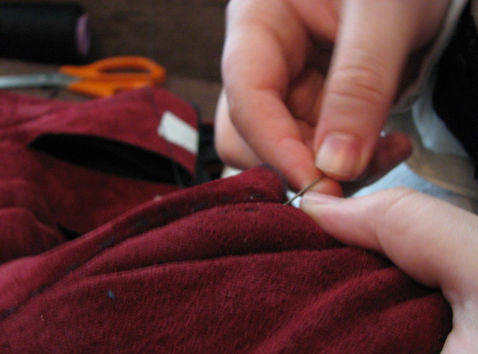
Prompt: which is nearer, the sewing needle at [303, 191] or the orange scissor handle at [115, 75]
Response: sewing needle

Prompt: Could you tell me how far apart the sewing needle at [303, 191] and the orange scissor handle at [115, 75] really are in metres? Just the number.
Response: 0.240

